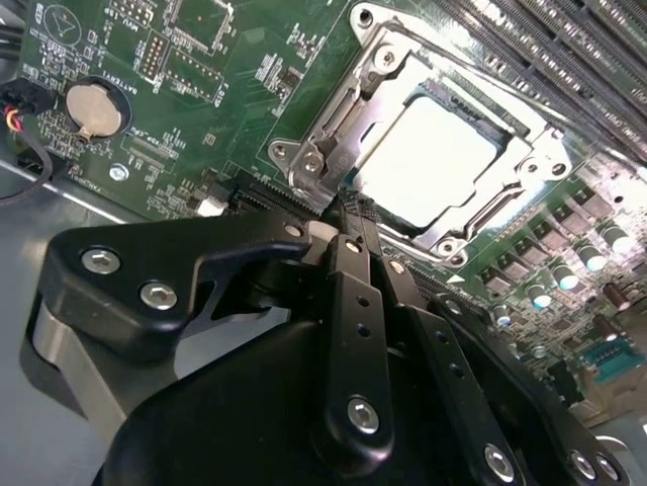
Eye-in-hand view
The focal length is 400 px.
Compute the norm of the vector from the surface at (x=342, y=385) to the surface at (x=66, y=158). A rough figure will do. 6 inches
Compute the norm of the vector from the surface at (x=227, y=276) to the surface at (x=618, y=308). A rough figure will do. 7 inches
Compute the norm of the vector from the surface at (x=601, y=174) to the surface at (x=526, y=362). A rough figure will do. 5 inches
